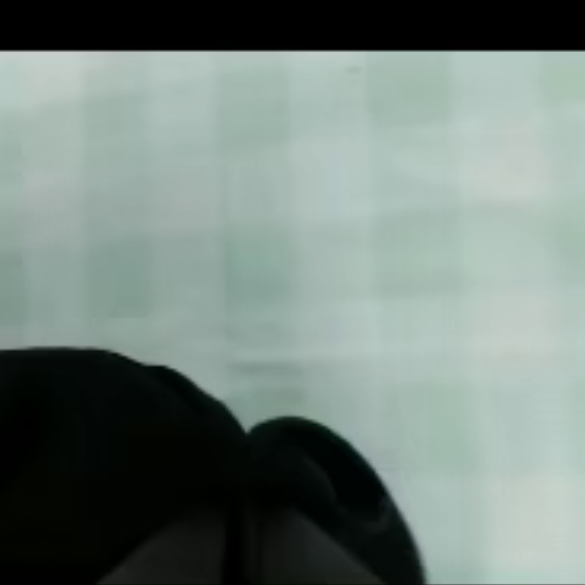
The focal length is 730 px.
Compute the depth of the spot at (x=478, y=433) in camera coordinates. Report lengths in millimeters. It's 351 mm away.
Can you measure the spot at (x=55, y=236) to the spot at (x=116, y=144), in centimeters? Straight line: 6.5 cm.
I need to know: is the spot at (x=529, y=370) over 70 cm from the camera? No.
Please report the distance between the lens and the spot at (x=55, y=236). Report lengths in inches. The spot at (x=55, y=236) sits about 17.0 in away.
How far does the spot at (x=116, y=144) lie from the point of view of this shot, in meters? Somewhere near 0.428 m.
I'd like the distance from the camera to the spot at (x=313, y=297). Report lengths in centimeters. Approximately 38.8 cm.
